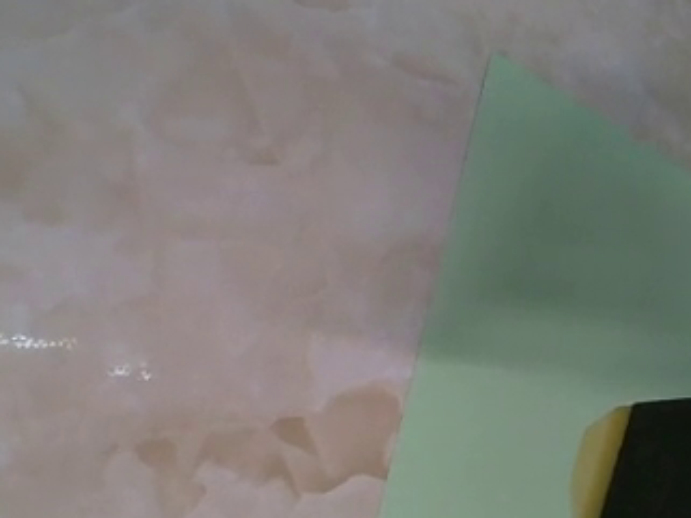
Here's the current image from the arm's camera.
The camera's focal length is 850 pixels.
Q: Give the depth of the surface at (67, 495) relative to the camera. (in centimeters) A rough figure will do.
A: Somewhere near 18 centimeters.
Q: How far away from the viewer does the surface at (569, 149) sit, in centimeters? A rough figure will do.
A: I'd say 28 centimeters.
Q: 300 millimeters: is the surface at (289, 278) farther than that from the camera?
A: No
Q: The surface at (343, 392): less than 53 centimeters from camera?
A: Yes
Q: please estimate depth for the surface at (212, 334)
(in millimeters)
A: About 204 millimeters from the camera.
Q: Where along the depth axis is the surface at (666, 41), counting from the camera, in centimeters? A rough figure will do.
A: Depth: 30 centimeters.
